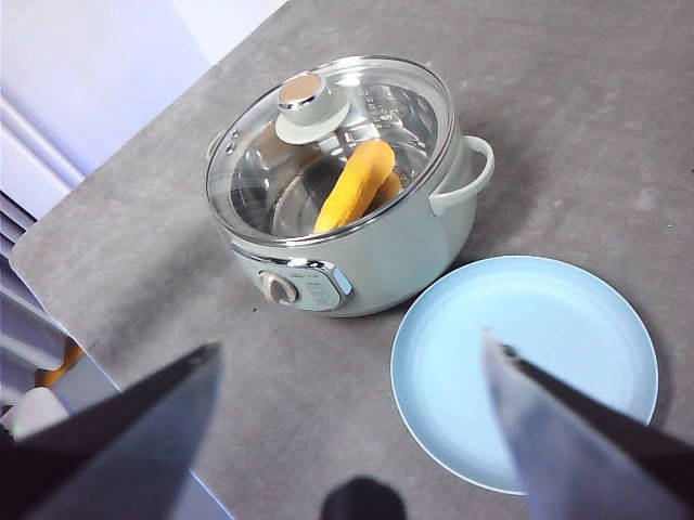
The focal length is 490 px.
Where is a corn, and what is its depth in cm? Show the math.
Location: (370, 165)
Edge pixels: (338, 180), (371, 201)
Span in pixels = √((371 - 338)² + (201 - 180)²) = 39 px
Physical span ≈ 3.9 cm
Depth = focal length · physical span / span in pixels = 490 · 3.9 / 39 = 49.0 cm
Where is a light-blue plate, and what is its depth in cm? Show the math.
Location: (545, 308)
Edge pixels: (407, 427), (627, 303)
Span in pixels = √((627 - 407)² + (427 - 303)²) = 253 px
Physical span ≈ 19.8 cm
Depth = focal length · physical span / span in pixels = 490 · 19.8 / 253 = 38.3 cm
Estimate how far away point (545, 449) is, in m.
0.101
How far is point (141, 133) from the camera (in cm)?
85.0
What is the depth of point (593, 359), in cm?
38.5
